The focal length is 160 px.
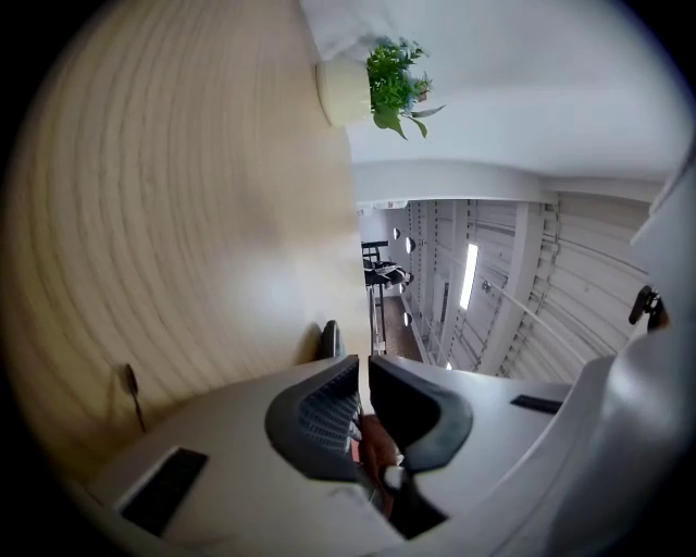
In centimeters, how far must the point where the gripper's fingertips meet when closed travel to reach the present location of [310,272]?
8.3

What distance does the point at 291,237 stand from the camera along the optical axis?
112mm

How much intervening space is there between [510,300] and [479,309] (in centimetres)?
119.5

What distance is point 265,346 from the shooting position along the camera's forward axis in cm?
7.3

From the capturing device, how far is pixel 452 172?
1.04 meters

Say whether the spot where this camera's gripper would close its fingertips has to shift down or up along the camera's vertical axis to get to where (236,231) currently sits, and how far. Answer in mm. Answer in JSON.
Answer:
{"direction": "up", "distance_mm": 71}

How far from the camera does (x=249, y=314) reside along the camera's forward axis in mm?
65

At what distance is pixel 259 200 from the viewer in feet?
0.24

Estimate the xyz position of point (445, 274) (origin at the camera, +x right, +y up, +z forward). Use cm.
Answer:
(220.7, -6.5, 401.6)

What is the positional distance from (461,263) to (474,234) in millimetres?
746

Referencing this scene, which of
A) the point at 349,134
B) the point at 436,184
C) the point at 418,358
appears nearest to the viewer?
the point at 349,134

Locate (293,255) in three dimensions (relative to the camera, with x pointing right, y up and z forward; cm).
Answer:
(-4.9, 1.3, 11.4)

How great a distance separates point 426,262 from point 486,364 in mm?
2981

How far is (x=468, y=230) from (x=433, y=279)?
1.83m

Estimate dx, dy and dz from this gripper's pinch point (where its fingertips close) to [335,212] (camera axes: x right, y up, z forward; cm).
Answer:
(-5.1, 15.5, 15.7)

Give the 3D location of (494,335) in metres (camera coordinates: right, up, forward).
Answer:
(2.159, -1.031, 2.127)

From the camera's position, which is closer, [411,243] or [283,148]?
[283,148]

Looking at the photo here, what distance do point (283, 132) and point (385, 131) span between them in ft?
2.22

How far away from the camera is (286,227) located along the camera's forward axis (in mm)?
104

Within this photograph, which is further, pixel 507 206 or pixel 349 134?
pixel 507 206

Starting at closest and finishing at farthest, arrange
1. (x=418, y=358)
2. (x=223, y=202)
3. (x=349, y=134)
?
(x=223, y=202) < (x=349, y=134) < (x=418, y=358)

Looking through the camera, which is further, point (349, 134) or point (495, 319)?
point (495, 319)

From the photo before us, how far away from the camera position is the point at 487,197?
3.693 feet

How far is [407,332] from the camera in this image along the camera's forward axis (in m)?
4.58

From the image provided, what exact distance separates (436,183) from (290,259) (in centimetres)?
135.2

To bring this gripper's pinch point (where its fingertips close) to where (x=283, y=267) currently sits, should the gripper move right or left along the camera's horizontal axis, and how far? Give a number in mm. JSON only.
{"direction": "left", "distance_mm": 58}

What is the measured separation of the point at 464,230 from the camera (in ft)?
10.32
